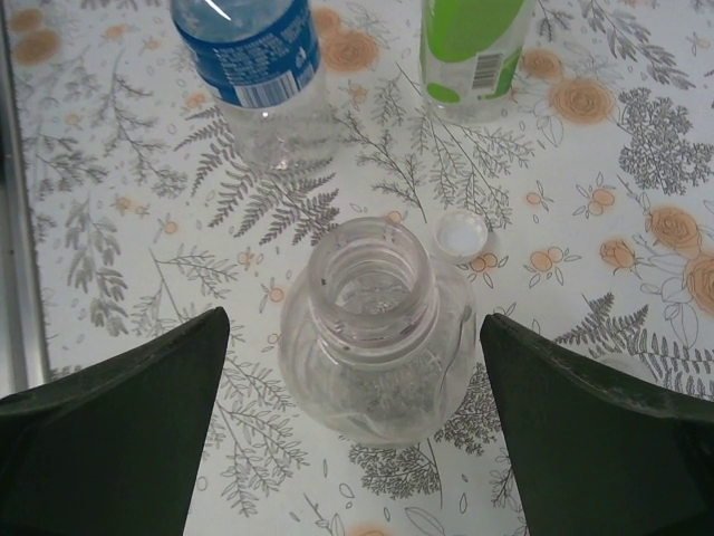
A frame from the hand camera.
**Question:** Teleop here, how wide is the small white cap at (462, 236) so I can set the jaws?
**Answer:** 31 millimeters

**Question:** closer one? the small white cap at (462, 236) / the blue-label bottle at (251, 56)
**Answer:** the blue-label bottle

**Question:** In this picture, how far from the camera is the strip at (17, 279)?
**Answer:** 283 millimeters

